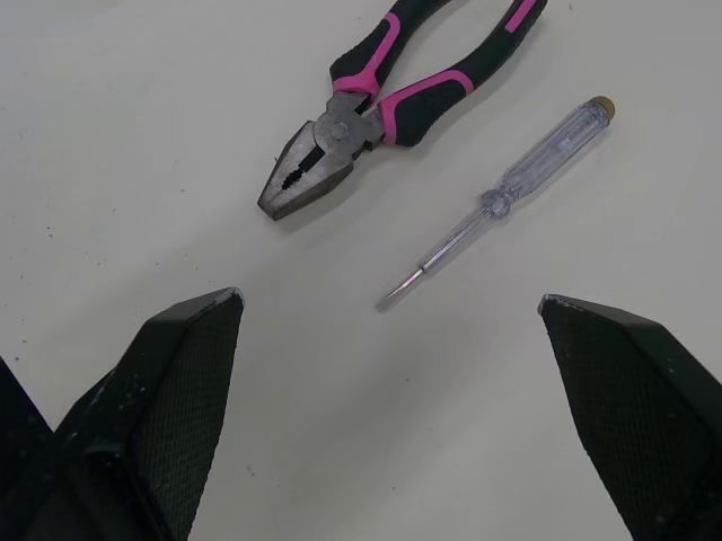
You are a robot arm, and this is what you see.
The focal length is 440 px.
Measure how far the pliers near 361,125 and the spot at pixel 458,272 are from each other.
roughly 72 mm
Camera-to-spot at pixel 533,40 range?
The camera is 197 mm from the spot at pixel 533,40.
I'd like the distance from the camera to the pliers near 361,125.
Roughly 180 mm.
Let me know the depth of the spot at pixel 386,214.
Estimated at 186 mm.
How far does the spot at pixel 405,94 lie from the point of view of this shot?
Depth: 180 mm.
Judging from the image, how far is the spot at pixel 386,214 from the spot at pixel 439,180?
About 27 mm, straight-line.
